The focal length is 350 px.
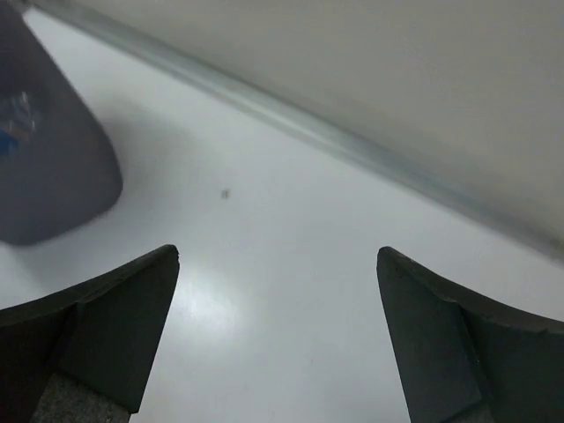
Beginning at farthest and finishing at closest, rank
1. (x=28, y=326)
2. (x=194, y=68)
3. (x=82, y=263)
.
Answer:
(x=194, y=68), (x=82, y=263), (x=28, y=326)

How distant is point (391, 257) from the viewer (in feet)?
0.424

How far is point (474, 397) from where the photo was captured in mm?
71

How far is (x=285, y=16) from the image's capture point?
17.55 inches

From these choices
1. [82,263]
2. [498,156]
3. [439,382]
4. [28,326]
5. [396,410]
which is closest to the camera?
[28,326]

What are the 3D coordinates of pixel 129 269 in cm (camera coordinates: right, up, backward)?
(-5.2, -2.0, -11.1)

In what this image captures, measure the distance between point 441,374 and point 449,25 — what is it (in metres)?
0.356

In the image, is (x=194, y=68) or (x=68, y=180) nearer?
(x=68, y=180)

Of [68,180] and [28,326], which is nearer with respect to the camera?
[28,326]

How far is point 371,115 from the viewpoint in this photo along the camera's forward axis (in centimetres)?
52.1

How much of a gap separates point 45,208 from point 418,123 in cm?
51.0

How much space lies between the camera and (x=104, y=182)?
488mm

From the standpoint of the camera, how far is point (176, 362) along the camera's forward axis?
44.1cm

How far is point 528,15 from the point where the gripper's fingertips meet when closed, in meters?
0.314

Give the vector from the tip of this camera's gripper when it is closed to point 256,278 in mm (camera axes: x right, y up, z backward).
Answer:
(-40, -76, -330)

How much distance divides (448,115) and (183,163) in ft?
1.275

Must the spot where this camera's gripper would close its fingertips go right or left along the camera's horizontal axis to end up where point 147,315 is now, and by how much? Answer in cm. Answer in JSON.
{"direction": "left", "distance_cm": 4.3}

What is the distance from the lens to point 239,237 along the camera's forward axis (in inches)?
19.73

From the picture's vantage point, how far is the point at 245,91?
600 mm

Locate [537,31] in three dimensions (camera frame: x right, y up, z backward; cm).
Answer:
(21.6, 15.6, -30.0)

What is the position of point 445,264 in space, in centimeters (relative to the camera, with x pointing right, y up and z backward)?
(21.7, -7.8, -48.0)

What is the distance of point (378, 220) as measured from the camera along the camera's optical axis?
0.507m

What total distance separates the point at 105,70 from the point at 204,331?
50.2 cm

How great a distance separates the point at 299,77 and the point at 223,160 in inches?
6.94

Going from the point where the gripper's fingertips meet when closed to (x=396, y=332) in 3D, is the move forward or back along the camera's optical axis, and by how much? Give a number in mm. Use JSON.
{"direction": "back", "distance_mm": 27}
